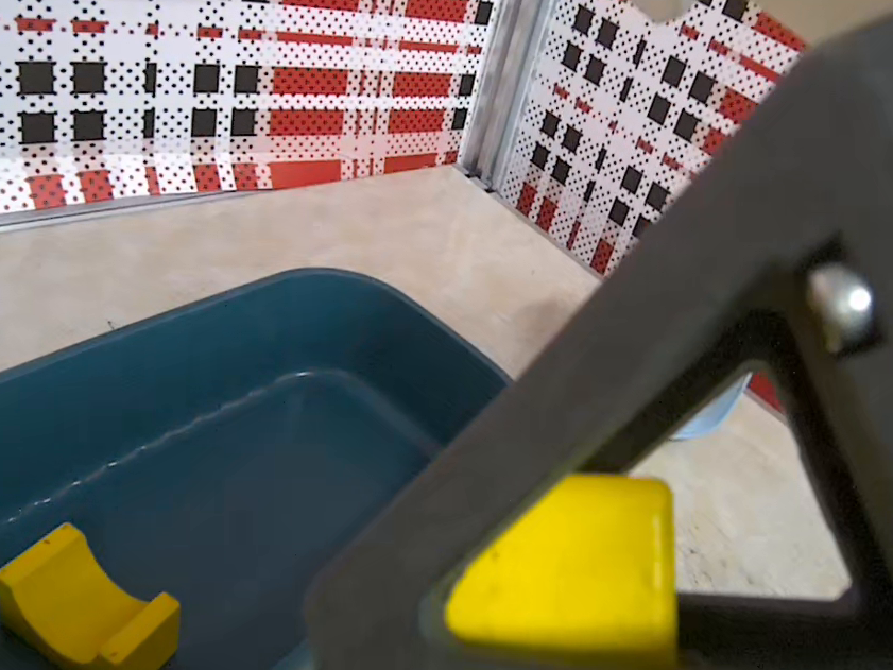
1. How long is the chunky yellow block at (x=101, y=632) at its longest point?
6 cm end to end.
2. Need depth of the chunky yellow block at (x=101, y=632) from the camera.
Around 26 cm.
